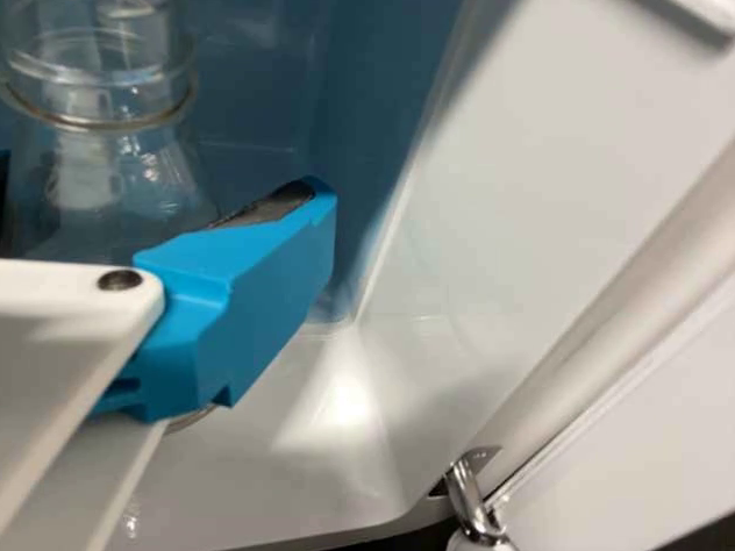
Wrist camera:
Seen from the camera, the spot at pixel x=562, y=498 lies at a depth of 12 cm.
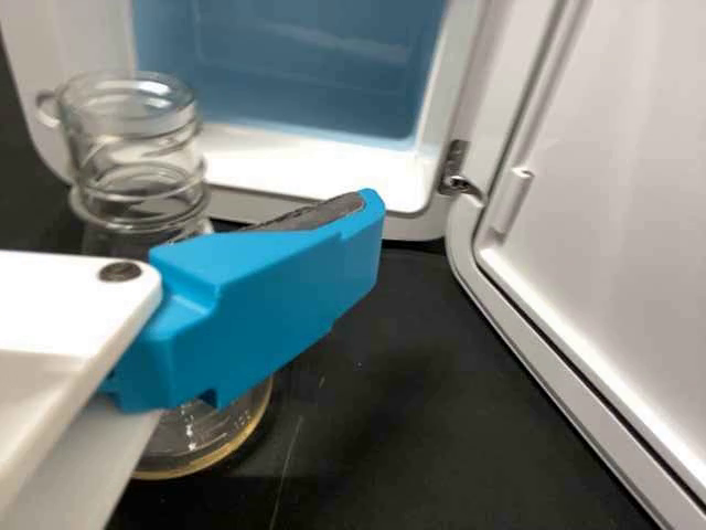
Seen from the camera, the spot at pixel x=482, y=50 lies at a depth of 24 cm.
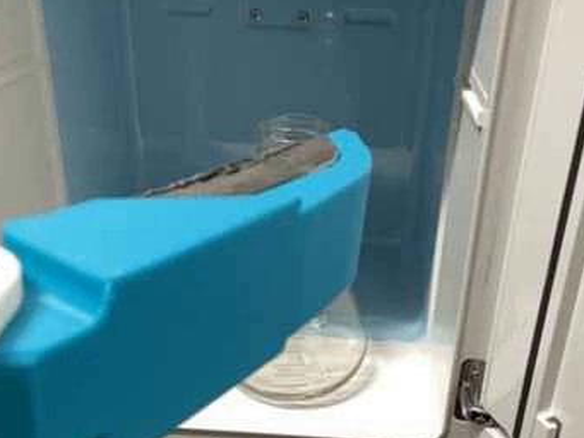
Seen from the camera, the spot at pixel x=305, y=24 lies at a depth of 46 cm.
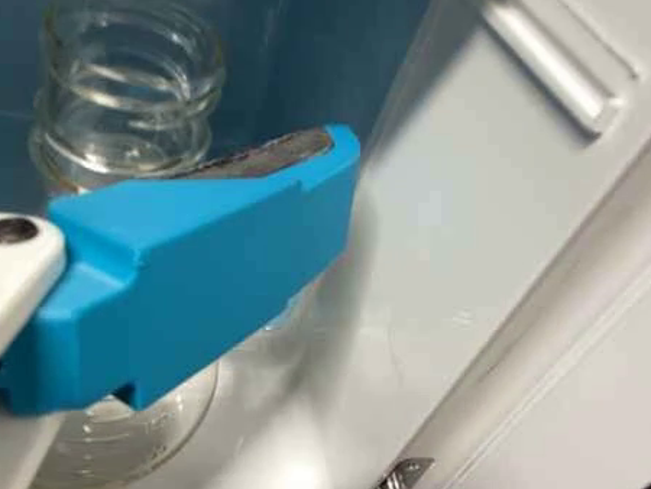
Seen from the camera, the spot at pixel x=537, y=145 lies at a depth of 13 cm.
